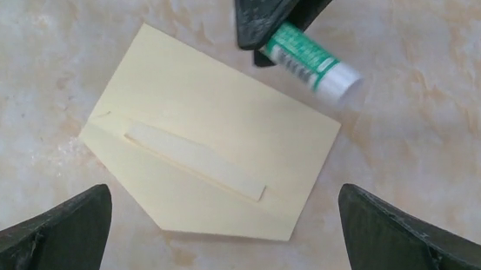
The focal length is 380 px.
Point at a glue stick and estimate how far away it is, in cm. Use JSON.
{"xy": [329, 77], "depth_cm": 17.1}
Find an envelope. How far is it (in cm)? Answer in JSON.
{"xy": [213, 148], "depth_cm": 36.2}
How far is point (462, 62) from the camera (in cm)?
40.1
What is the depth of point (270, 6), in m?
0.18
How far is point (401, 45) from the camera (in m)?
0.40
